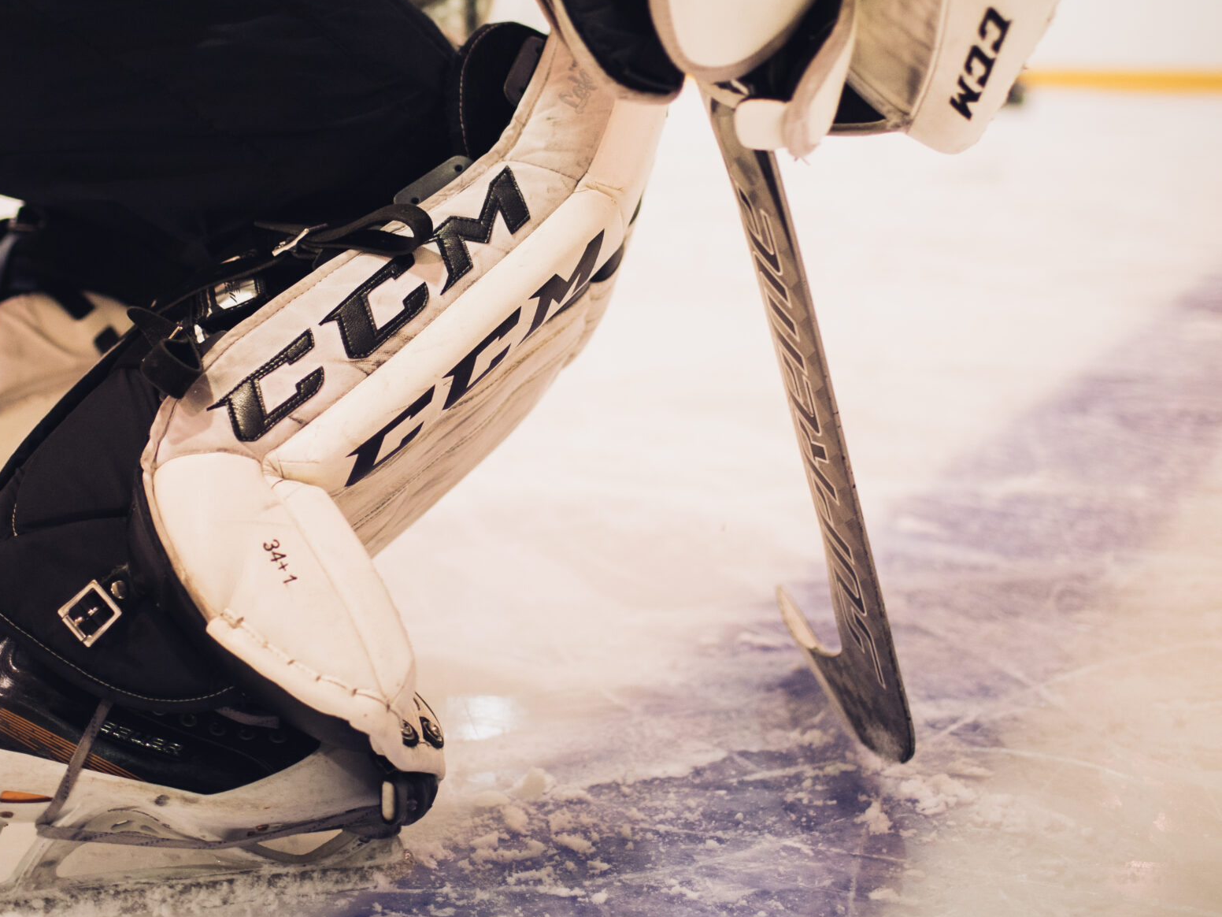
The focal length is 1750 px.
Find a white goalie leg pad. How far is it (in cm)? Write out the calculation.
Location: (390, 397)
Edge pixels: (227, 645), (602, 89)
Size in the image = √((602 − 227)² + (645 − 89)²) = 671 px
Actual size ≈ 45.5 cm
Depth = focal length × actual size / size in the image = 1750 × 45.5 / 671 = 118.7 cm
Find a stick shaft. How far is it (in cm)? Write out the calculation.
Location: (818, 458)
Edge pixels: (709, 94), (897, 760)
Size in the image = √((897 − 709)² + (760 − 94)²) = 692 px
Actual size ≈ 49.4 cm
Depth = focal length × actual size / size in the image = 1750 × 49.4 / 692 = 124.9 cm
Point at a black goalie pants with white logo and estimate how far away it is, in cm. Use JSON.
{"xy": [101, 40], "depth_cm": 123.3}
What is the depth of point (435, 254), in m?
1.214
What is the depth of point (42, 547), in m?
1.165
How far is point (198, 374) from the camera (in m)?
1.177
